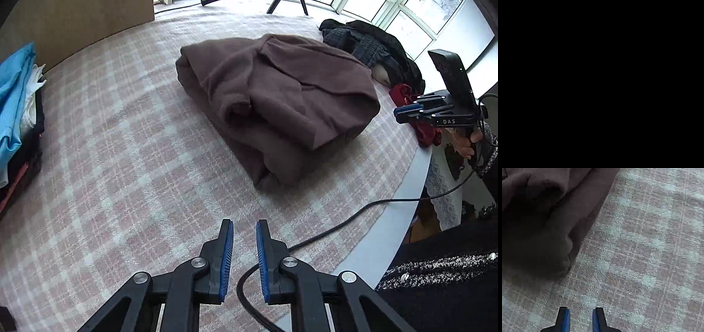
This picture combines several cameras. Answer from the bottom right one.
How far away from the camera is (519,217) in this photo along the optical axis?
175 millimetres

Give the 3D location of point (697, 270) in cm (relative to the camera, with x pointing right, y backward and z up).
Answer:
(9.6, -17.2, -1.9)

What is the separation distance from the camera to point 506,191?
0.142m

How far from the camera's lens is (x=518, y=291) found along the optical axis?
187 millimetres

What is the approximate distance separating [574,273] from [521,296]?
65mm

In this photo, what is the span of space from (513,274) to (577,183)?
12.2cm

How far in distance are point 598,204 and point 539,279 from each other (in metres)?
0.101

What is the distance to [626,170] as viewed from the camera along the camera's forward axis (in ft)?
0.727

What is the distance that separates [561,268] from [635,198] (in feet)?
0.366

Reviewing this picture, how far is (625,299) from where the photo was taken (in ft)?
0.556

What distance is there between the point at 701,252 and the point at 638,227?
2.84 inches

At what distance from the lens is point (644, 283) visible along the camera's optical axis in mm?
173

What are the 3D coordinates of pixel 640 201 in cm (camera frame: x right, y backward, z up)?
(4.3, -20.4, 5.5)

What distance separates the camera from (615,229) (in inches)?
7.66

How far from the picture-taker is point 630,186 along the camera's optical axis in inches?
8.34

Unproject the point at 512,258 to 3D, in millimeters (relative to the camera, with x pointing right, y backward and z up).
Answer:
(-101, -194, -8)

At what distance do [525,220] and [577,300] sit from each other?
0.094 m

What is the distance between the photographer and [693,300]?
0.535ft
